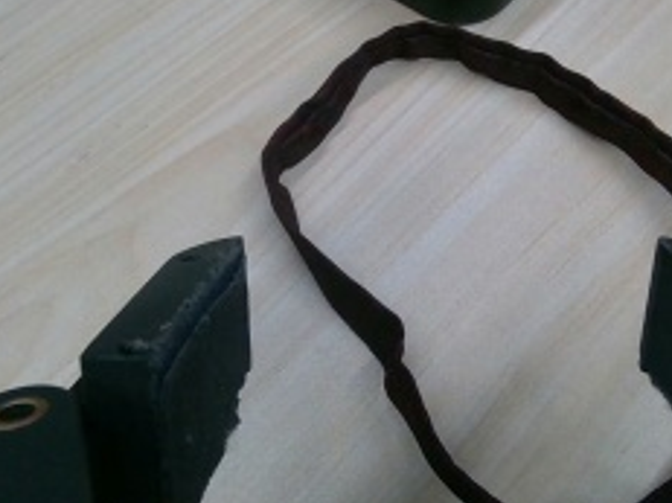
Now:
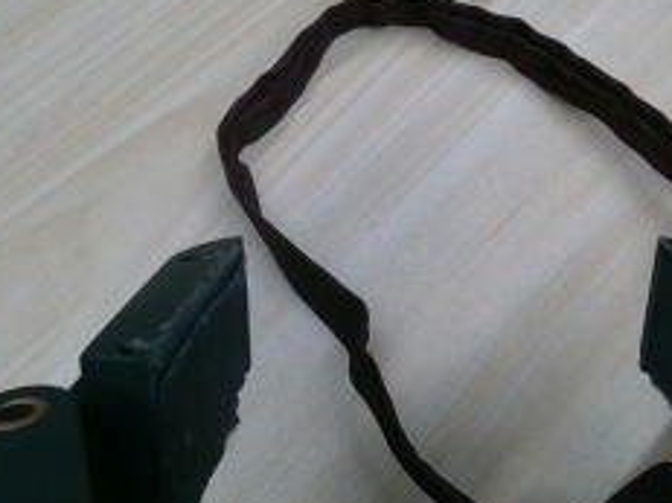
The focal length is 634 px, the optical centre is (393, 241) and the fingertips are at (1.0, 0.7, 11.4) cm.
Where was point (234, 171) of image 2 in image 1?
[276, 192]
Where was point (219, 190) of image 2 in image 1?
[261, 210]
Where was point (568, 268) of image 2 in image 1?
[592, 290]
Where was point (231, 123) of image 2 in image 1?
[273, 148]
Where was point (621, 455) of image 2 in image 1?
[643, 467]
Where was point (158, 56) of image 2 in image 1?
[203, 84]
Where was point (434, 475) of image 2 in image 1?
[469, 480]
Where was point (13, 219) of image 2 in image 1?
[65, 235]
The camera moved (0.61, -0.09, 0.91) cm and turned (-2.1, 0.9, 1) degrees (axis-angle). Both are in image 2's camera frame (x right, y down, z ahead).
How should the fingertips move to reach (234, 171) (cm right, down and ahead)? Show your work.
Match in image 1: (276, 192)
Lens distortion: small
Corrected for the turn = (276, 192) rotated by (2.1, -0.9, -1) degrees = (264, 171)
Parallax in x = 264 - 234 = 30 px
Pixels from centre = 264 - 393 = -129 px
Depth = (focal length × move right - pixels from centre × move ahead) / parallax = (634 × 0.61 - (-129) × 0.91) / 30 = (386.74 - (-117.39)) / 30 = 504.13 / 30 = 16.8 cm
Right of the camera = (x - centre x) × depth / focal length = (234 - 393) × 16.8 / 634 = -4.2 cm
Down from the camera = (y - centre y) × depth / focal length = (171 - 241) × 16.8 / 634 = -1.9 cm
Offset = (right, down, depth) - fingertips = (-4.2, -1.9, 16.8) - (1.0, 0.7, 11.4) = (-5.2, -2.6, 5.4) cm
Would closing now pinch that exact spot? no
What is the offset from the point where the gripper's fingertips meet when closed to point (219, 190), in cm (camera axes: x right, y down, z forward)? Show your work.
Match in image 1: (261, 210)
Lens distortion: small
Corrected for the turn = (261, 210) rotated by (2.1, -0.9, -1) degrees = (250, 189)
Parallax in x = 250 - 219 = 31 px
Pixels from centre = 250 - 393 = -143 px
Depth = (focal length × move right - pixels from centre × move ahead) / parallax = (634 × 0.61 - (-143) × 0.91) / 31 = (386.74 - (-130.13)) / 31 = 516.87 / 31 = 16.7 cm
Right of the camera = (x - centre x) × depth / focal length = (219 - 393) × 16.7 / 634 = -4.6 cm
Down from the camera = (y - centre y) × depth / focal length = (190 - 241) × 16.7 / 634 = -1.3 cm
Offset = (right, down, depth) - fingertips = (-4.6, -1.3, 16.7) - (1.0, 0.7, 11.4) = (-5.6, -2.0, 5.3) cm
Would closing now pinch that exact spot? no
